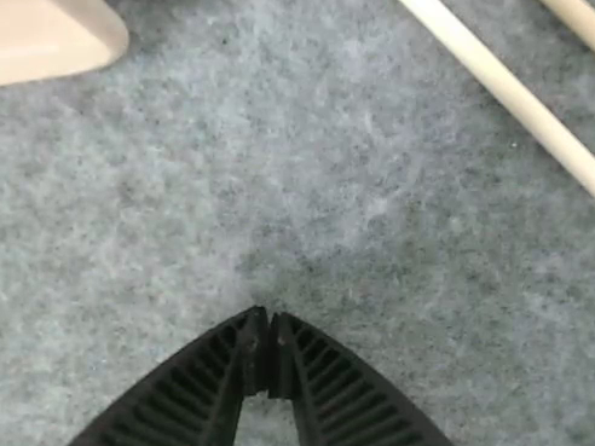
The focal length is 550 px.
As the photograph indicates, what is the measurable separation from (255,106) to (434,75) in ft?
0.155

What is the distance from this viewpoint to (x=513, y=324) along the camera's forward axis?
14.4 centimetres

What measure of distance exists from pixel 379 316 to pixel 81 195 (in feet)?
0.281

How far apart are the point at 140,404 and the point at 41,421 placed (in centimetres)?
7.1

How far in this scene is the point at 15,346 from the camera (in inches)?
5.81

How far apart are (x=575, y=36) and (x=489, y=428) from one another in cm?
10.4

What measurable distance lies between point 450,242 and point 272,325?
5.3 centimetres

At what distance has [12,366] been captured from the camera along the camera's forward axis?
0.485 ft

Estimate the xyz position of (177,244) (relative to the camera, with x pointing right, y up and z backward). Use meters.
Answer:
(-0.032, -0.006, -0.146)

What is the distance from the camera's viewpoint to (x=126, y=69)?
0.479 ft

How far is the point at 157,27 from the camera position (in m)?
0.146

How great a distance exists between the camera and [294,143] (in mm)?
145

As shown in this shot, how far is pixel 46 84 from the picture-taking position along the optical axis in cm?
14.7

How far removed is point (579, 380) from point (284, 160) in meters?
0.097

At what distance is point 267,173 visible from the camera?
14.6 cm

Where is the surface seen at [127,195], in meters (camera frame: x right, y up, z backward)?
(-0.045, 0.007, -0.147)

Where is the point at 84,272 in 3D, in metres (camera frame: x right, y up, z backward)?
(-0.057, -0.013, -0.147)

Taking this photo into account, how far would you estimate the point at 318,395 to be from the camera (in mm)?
101
